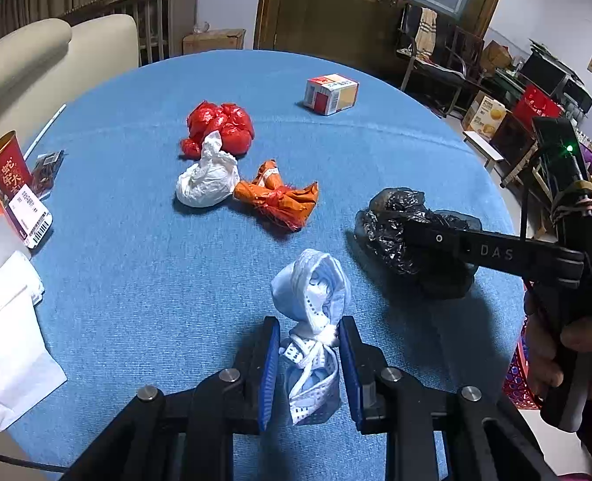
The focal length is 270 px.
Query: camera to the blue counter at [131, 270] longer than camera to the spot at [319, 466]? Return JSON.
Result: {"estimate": true}
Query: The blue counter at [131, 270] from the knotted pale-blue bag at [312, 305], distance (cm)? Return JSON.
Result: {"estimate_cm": 16.7}
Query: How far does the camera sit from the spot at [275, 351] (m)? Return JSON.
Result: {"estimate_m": 0.101}
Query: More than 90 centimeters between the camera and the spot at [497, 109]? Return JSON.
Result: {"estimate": true}
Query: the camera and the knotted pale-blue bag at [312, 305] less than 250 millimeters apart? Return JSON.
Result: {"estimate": true}
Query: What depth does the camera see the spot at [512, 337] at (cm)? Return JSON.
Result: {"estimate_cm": 19.6}
